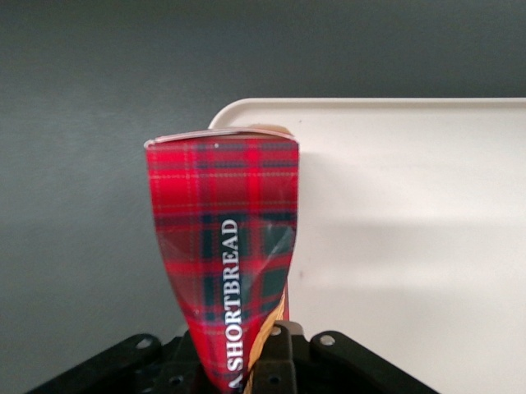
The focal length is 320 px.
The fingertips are 70 millimetres off the table.
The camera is 233 millimetres above the table.
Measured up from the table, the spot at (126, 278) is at 0 millimetres.
